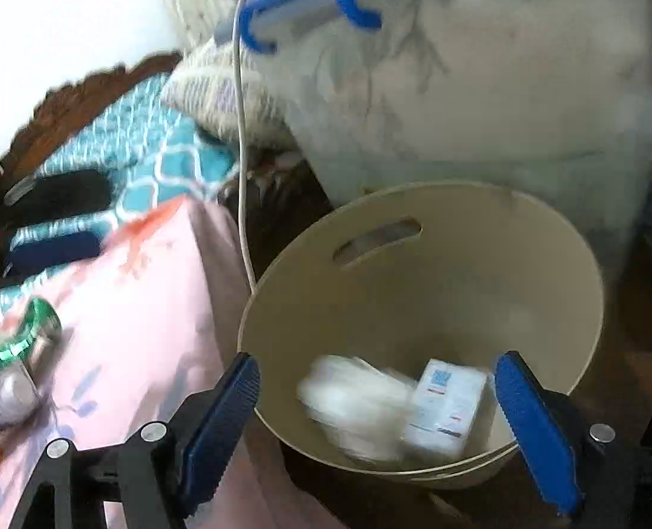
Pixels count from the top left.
In terms of depth, which comes first from the camera: the surface at (192, 43) or the surface at (526, 13)?

the surface at (526, 13)

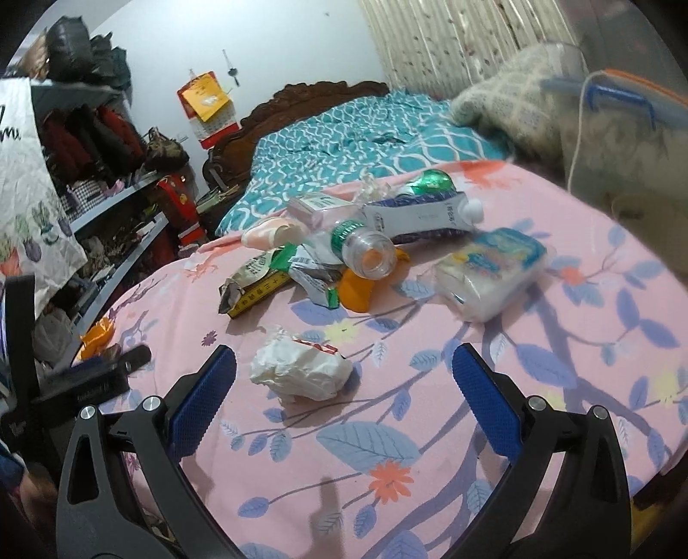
In terms of depth, which comes first from the camera: the surface at (226, 226) or the surface at (237, 191)?

the surface at (226, 226)

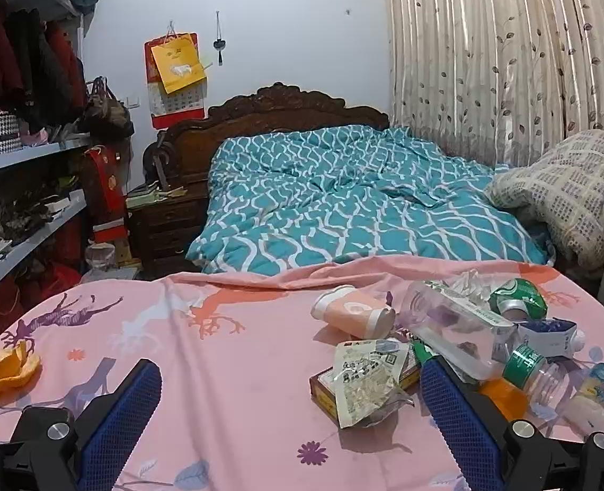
In terms of depth, which comes first from the camera: the surface at (283, 280) or the surface at (466, 308)?

the surface at (466, 308)

